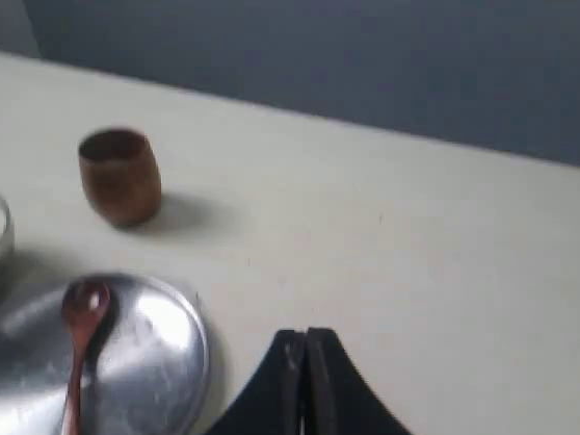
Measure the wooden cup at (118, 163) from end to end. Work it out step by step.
Physical size ≈ 9.7 cm
Edges: (113, 129), (128, 225)
Size in pixels = √((128 - 113)² + (225 - 129)²) = 97 px
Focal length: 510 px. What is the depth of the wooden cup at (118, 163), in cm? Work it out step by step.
Distance from the camera = focal length × physical size / size in pixels = 510 × 9.7 / 97 = 51.0 cm
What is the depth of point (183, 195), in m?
0.576
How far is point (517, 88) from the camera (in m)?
0.791
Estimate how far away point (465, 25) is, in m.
0.757
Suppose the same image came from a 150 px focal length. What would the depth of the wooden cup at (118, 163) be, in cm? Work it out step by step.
Distance from the camera = focal length × physical size / size in pixels = 150 × 9.7 / 97 = 15.0 cm
